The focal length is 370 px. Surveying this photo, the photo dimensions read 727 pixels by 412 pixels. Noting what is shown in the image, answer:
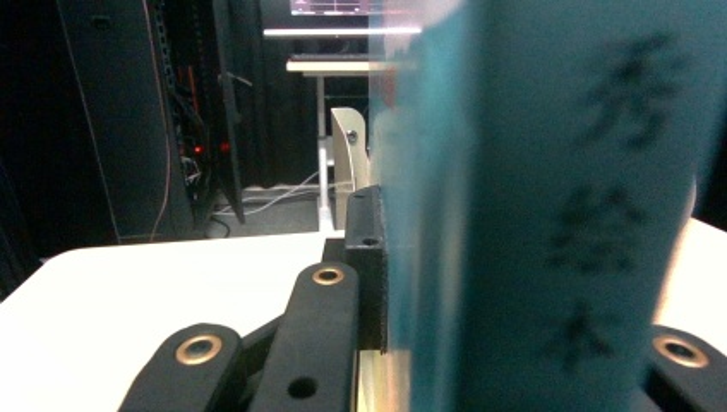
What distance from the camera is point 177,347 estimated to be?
2.53 inches

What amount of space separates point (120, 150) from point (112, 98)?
6.27 inches

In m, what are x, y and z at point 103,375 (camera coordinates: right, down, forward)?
(-0.184, 0.119, 0.262)

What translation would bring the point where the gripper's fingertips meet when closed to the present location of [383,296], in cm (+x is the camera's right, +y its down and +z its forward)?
(-0.5, 1.5, -1.9)

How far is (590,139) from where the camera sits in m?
0.038

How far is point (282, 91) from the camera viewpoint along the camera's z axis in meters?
1.863

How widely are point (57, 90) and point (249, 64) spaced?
0.854m

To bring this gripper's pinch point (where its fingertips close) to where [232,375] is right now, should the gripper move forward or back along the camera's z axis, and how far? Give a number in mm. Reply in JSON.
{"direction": "back", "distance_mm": 52}

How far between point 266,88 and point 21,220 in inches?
43.63

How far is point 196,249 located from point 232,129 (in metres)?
1.081

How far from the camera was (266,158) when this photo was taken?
1.981m

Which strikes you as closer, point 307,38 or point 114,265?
point 114,265

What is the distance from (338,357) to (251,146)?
2.006m

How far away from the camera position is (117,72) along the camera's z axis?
1101 mm

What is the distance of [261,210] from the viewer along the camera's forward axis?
1.896 meters

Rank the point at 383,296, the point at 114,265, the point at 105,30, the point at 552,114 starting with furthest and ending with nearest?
the point at 105,30 → the point at 114,265 → the point at 383,296 → the point at 552,114

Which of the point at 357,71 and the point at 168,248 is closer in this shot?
the point at 168,248

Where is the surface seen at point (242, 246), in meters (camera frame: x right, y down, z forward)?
(-0.139, 0.046, 0.427)

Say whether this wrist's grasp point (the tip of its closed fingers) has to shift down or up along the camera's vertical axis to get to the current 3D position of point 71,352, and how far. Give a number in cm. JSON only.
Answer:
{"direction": "down", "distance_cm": 10.4}

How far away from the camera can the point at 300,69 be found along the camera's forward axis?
1.343 meters

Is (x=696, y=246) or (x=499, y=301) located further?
(x=696, y=246)

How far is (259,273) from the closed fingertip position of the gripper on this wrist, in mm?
294

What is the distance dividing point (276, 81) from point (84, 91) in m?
0.887

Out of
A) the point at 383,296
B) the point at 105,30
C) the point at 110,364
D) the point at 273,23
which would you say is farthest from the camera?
the point at 273,23

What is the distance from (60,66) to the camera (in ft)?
3.504

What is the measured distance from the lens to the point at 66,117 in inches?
43.88

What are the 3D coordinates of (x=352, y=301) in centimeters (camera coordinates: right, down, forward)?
(-0.2, 1.9, 7.5)
